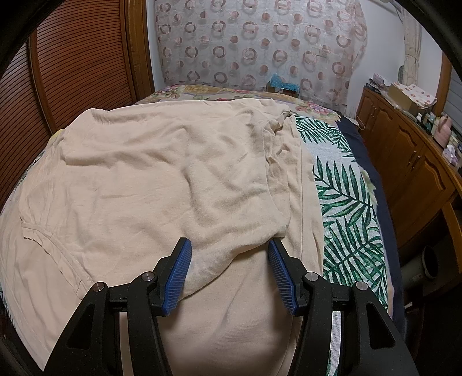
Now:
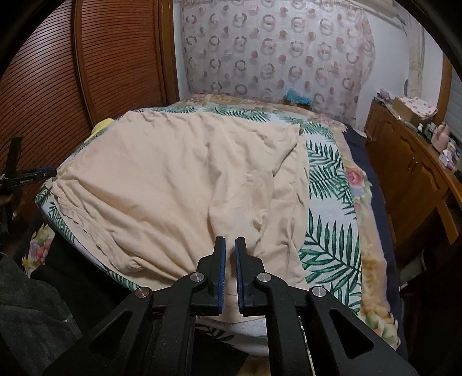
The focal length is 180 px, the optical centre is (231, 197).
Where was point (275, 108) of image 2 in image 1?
[258, 96]
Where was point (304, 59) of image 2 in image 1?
[289, 42]
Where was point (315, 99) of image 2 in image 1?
[302, 85]
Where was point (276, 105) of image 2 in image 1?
[259, 93]
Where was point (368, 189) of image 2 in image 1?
[372, 194]
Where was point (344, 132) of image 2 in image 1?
[338, 122]
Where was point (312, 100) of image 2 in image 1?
[299, 86]
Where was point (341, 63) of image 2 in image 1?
[330, 47]
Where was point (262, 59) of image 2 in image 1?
[243, 44]
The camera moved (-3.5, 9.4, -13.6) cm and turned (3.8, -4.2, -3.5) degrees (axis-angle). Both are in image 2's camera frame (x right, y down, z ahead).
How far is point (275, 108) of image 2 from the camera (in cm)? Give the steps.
Same point in image 1: (258, 96)
Lens distortion: too large to triangulate
Depth ≈ 119.8 cm
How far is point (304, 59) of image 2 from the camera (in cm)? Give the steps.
Same point in image 1: (289, 42)
Lens distortion: too large to triangulate
Depth ≈ 132.2 cm
